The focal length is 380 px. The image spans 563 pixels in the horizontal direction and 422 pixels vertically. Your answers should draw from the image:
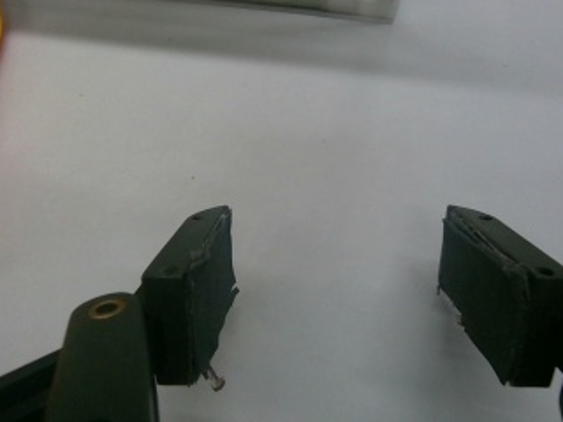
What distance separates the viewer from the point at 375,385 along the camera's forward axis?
0.325 feet

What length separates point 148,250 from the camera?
0.13 m

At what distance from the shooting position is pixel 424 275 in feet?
0.37

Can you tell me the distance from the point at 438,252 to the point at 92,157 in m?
0.13

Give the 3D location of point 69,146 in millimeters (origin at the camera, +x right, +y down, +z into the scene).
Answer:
(-82, -25, 153)

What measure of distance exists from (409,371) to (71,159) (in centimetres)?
14.0

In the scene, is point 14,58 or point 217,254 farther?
point 14,58

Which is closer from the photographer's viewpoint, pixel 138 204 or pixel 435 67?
pixel 138 204

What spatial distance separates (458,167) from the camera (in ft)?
0.44

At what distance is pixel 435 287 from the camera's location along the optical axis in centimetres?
11.2

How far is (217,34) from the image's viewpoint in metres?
0.19

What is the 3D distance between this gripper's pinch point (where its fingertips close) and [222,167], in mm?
53

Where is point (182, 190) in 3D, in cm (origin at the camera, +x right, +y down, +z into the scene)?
(-3.5, -0.7, 13.8)

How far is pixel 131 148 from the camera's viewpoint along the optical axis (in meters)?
0.15

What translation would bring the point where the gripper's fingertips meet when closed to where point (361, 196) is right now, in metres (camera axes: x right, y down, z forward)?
(0.012, -0.014, 0.019)

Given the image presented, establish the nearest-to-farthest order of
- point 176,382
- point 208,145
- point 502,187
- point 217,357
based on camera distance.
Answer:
point 176,382, point 217,357, point 502,187, point 208,145

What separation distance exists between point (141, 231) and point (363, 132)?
88 mm

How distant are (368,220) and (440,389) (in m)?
0.05

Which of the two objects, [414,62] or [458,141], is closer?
[458,141]

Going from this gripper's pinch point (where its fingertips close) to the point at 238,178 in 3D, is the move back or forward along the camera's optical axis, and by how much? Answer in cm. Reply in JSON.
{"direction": "forward", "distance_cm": 2.7}

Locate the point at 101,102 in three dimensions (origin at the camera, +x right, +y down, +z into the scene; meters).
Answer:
(-0.076, -0.046, 0.166)

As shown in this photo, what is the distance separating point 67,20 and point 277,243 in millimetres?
172

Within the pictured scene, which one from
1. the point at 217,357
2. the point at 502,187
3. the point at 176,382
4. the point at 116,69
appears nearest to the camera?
the point at 176,382

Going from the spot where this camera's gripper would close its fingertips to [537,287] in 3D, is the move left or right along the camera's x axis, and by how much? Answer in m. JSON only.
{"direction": "right", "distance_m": 0.027}

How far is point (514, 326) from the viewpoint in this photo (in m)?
0.06

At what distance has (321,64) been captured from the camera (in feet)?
0.55

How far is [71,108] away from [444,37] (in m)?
0.17
